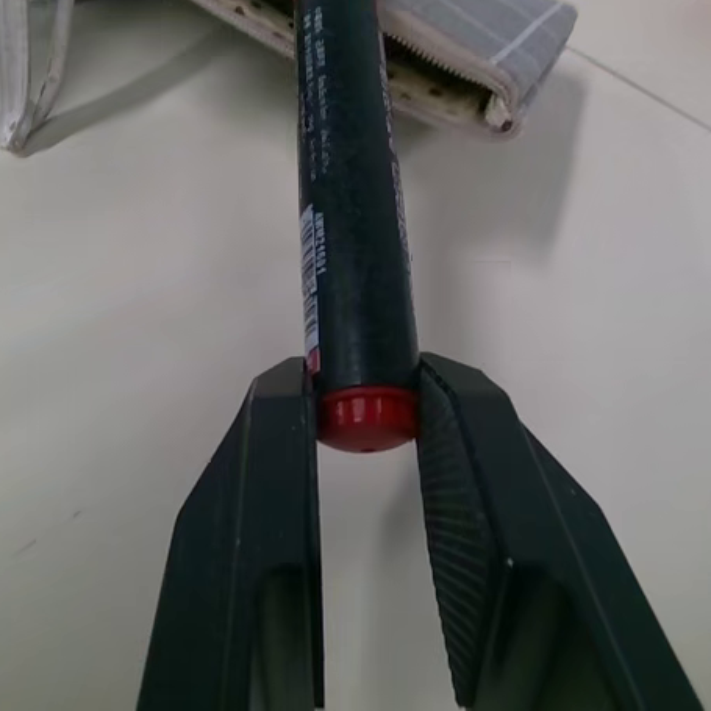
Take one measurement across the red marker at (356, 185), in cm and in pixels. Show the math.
Real span ~ 1.7 cm
Opposite edges: (300, 191), (400, 182)
Apparent span = sqrt((400 - 300)**2 + (191 - 182)**2) = 100 px
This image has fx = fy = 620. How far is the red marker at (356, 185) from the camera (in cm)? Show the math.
Distance from the camera = focal length * real span / apparent span = 620 * 1.7 / 100 = 10.5 cm
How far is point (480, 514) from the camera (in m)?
0.06
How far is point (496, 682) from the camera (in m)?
0.07
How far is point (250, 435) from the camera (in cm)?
7.2
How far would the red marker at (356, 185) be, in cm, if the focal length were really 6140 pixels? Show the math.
Distance from the camera = focal length * real span / apparent span = 6140 * 1.7 / 100 = 104.4 cm
